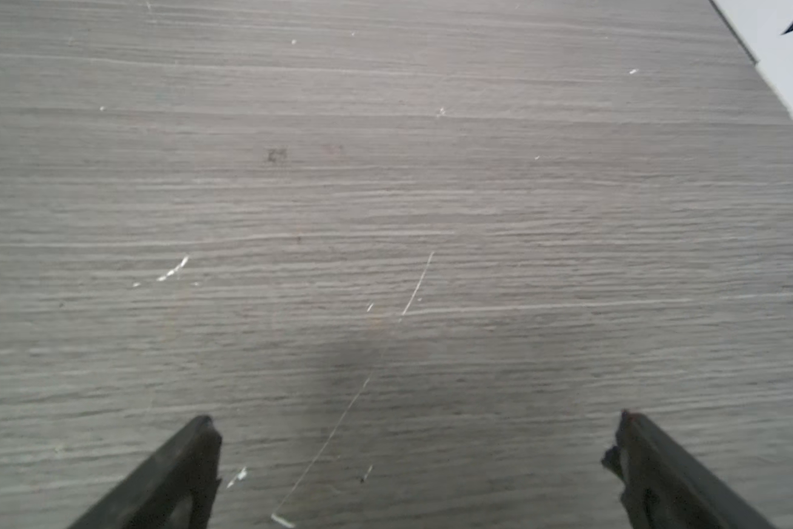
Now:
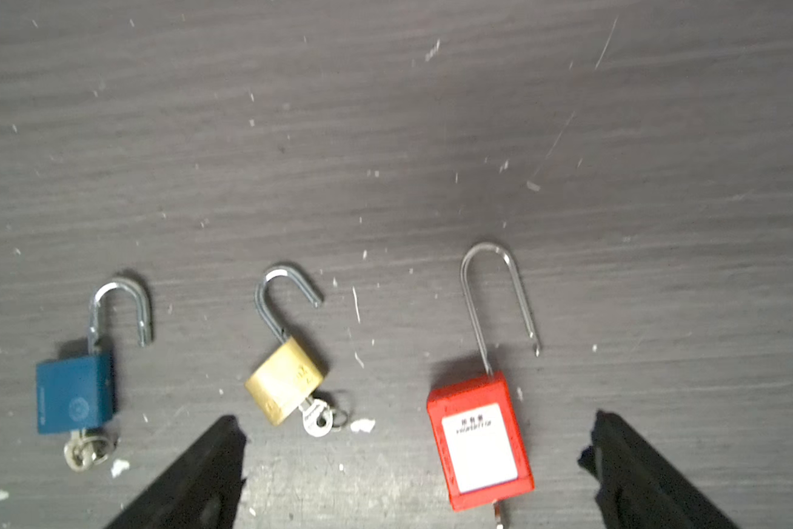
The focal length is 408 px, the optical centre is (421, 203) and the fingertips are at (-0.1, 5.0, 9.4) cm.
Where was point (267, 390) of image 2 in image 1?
out of view
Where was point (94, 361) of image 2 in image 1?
out of view
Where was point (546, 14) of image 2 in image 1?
[344, 237]
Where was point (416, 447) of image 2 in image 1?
out of view
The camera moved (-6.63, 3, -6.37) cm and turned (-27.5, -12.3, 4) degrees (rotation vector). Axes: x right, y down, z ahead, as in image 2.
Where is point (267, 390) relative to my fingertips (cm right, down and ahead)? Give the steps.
In image 1: out of view, so can't triangulate
Depth ≈ 20.8 cm
Right of the camera ≈ -7.8 cm
Down from the camera ≈ 8.9 cm
From the fingertips = (right, down, depth) - fingertips = (-7.8, 8.9, 20.8) - (-0.1, 5.0, 9.4) = (-7.7, 3.9, 11.4) cm
Would closing now pinch that exact spot? no
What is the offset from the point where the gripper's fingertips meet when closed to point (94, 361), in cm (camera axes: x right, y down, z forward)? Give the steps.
In image 1: out of view, so can't triangulate
Depth ≈ 21.7 cm
Right of the camera ≈ -17.3 cm
Down from the camera ≈ 7.8 cm
From the fingertips = (right, down, depth) - fingertips = (-17.3, 7.8, 21.7) - (-0.1, 5.0, 9.4) = (-17.2, 2.8, 12.3) cm
Would closing now pinch that exact spot? no
